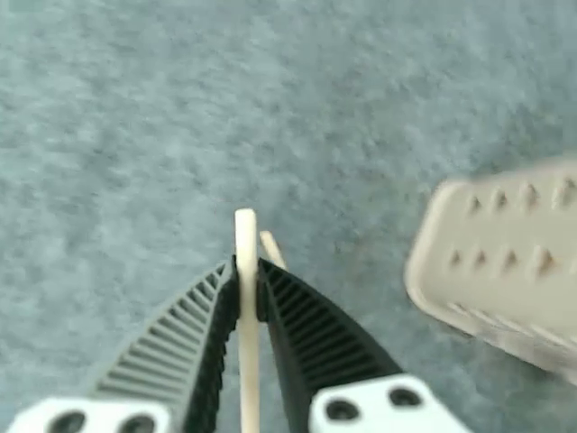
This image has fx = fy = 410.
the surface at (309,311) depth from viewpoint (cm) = 10.6
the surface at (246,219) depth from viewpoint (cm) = 13.1
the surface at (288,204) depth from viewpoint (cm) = 19.8
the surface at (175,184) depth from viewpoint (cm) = 18.6
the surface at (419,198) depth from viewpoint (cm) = 21.2
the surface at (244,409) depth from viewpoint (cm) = 14.0
